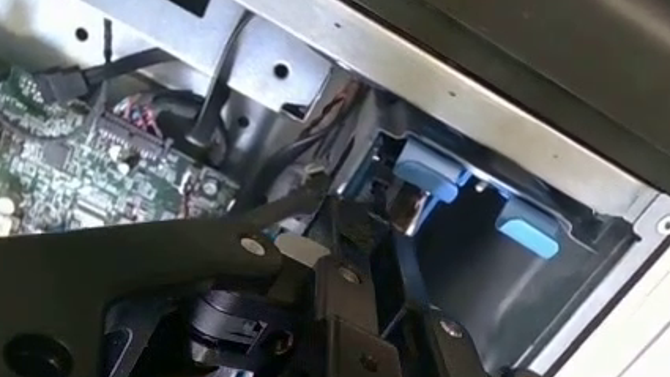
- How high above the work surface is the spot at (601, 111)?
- ~165 mm
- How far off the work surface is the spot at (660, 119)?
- ~165 mm
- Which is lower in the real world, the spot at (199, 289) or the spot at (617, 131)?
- the spot at (617, 131)
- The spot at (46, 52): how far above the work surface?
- ~0 mm
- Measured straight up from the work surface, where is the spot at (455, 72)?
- ~163 mm
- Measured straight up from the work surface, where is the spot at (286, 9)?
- ~162 mm
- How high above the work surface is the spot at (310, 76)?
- ~92 mm
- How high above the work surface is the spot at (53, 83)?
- ~43 mm
